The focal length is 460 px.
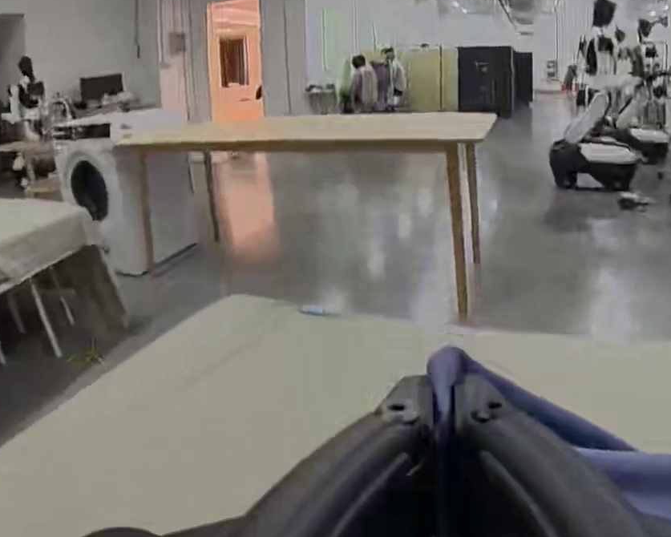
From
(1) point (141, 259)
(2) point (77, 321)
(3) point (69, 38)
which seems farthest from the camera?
(3) point (69, 38)

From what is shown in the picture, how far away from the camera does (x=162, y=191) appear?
2443mm

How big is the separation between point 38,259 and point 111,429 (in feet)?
3.45

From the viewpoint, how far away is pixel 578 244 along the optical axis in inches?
92.17

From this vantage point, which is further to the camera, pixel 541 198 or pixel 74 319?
pixel 541 198

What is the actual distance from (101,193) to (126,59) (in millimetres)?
5873

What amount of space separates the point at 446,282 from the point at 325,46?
19.089 feet

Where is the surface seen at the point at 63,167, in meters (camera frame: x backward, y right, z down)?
(-2.362, -1.608, -0.499)

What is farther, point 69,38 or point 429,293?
point 69,38

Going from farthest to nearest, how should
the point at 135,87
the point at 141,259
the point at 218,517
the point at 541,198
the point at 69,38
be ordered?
1. the point at 135,87
2. the point at 69,38
3. the point at 541,198
4. the point at 141,259
5. the point at 218,517

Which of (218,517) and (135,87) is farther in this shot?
(135,87)

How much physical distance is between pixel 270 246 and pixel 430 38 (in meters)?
5.98

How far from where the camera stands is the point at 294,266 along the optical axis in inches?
99.49

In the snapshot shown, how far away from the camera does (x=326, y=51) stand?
6753mm

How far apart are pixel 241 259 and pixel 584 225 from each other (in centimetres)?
212.4

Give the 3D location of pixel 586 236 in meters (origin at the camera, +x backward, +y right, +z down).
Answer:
(-2.416, 1.476, -0.155)

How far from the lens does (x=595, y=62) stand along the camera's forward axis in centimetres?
276.6

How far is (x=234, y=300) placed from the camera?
1121 millimetres

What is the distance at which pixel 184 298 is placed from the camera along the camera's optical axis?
7.251 ft

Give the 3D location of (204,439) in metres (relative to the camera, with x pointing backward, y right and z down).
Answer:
(-0.683, -0.210, 0.269)

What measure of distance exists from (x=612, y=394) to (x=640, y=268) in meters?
1.70

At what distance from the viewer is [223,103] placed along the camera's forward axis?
24.989 ft

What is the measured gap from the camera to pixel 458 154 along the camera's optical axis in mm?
1519
